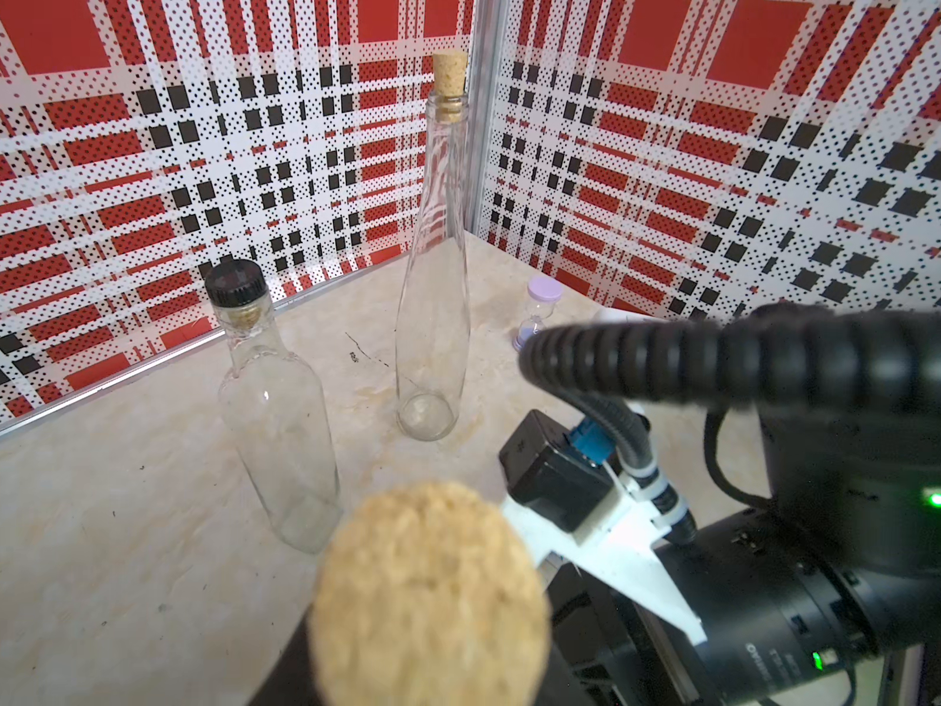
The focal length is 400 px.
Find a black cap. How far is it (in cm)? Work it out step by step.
Pixel: (235, 280)
Edge pixels: (207, 290), (261, 271)
Span in the image = √((261 - 207)² + (290 - 271)²) = 57 px
Physical span ≈ 2.8 cm
Distance = focal length · physical span / span in the image = 400 · 2.8 / 57 = 19.6 cm
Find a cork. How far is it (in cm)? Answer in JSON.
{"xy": [451, 60], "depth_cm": 24.4}
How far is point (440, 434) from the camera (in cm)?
45.6
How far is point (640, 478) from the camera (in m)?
0.150
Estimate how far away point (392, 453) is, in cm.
44.6
